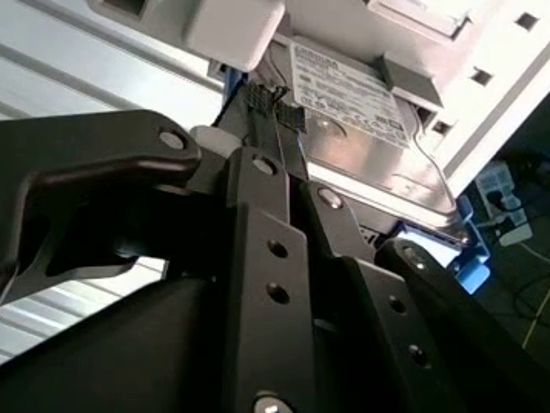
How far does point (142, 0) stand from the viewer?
31.0 cm

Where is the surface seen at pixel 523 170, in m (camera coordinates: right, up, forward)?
(0.532, 0.080, 1.355)

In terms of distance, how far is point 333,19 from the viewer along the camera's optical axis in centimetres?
34.2

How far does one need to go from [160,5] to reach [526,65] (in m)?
0.218

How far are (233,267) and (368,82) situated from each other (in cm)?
25.7

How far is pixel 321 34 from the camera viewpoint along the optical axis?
34.8 centimetres

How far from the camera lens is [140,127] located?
11.0 cm

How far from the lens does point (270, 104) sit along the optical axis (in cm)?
16.3

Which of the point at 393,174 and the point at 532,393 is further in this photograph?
the point at 393,174

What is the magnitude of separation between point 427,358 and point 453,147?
1.094ft

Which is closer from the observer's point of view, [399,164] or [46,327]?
[399,164]

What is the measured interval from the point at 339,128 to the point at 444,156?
0.542ft

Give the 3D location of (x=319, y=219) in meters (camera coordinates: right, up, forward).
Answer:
(0.009, -0.002, 0.120)

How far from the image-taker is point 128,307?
80 millimetres

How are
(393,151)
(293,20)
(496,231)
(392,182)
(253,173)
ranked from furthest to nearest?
(496,231) > (293,20) > (393,151) > (392,182) > (253,173)

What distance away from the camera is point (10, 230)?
0.241 ft

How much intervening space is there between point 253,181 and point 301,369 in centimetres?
4.8

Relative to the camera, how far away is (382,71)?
1.148 ft

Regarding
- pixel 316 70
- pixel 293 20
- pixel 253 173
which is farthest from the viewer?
pixel 293 20

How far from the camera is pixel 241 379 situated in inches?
2.70

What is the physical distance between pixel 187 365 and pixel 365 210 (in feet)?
0.559

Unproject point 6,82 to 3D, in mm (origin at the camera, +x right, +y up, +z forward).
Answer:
(-170, 79, 369)

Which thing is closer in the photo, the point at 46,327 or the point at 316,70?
the point at 316,70
